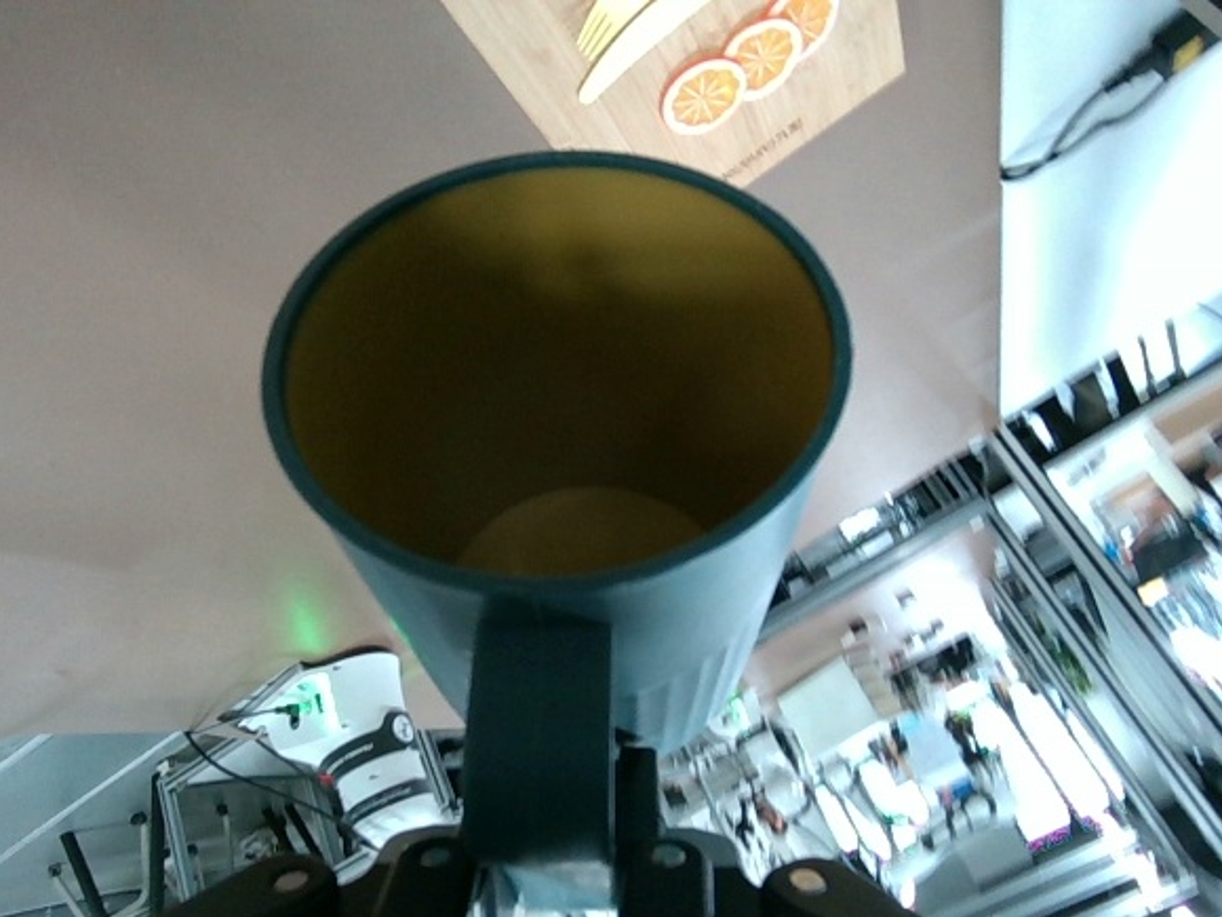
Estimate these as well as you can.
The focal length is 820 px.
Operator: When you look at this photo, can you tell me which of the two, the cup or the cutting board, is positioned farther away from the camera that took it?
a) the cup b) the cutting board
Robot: b)
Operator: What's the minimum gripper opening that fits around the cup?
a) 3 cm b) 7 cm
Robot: b)
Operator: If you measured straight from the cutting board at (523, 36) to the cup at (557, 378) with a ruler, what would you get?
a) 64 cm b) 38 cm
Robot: b)
